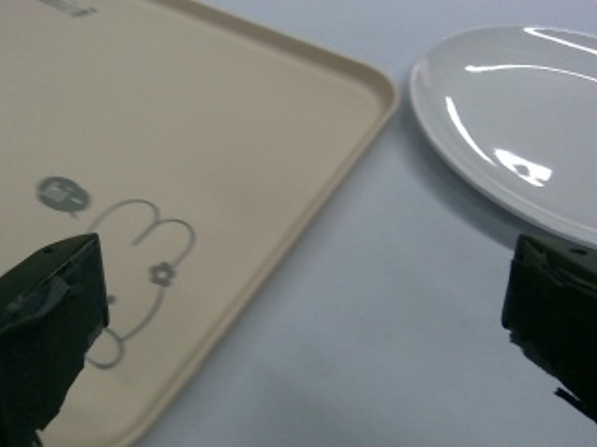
> Need depth of the plate at (555, 131) from the camera. [m] Leave out the unit.
0.257
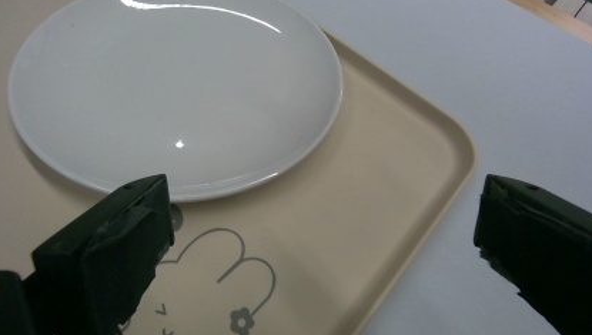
> Need depth of the plate at (173, 87) from the camera. [m] Leave out the unit.
0.211
